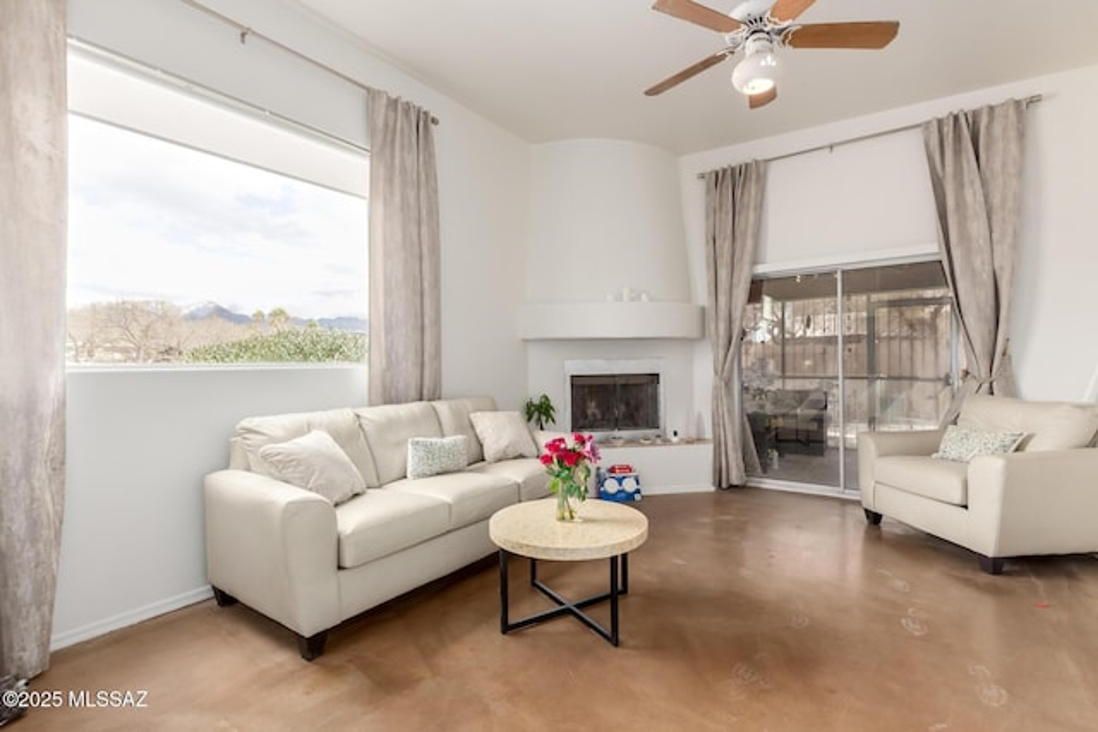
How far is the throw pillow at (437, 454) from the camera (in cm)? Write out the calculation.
Opposite edges: (406, 458), (468, 458)
Physical span ~ 36.9 cm
Span in pixels = 468 - 406 = 62 px
Focal length ~ 530 px
Distance = focal length * physical span / span in pixels = 530 * 36.9 / 62 = 315.4 cm
